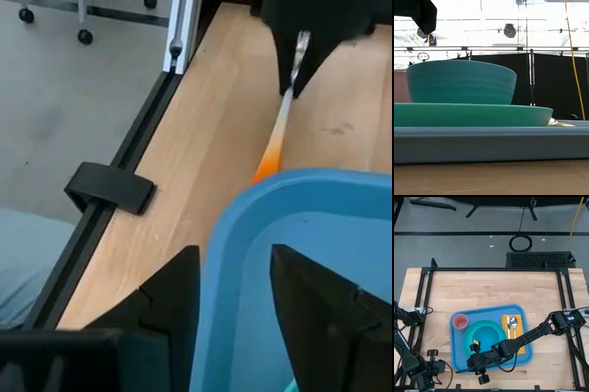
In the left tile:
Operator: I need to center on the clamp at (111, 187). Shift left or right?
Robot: left
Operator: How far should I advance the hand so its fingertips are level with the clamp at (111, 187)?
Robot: 11.8 centimeters more.
